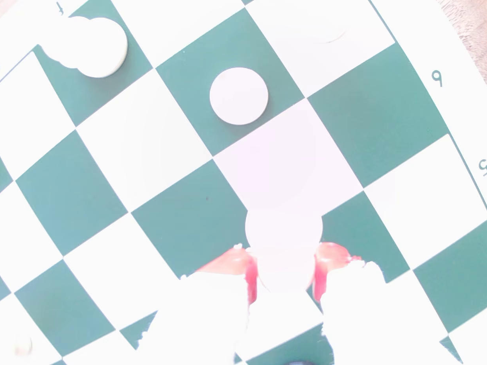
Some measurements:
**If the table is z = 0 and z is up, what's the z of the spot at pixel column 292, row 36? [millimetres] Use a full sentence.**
Relative to the table, the height of the spot at pixel column 292, row 36 is 0 mm.

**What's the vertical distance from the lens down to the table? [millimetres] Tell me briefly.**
The camera is 166 mm above the table.

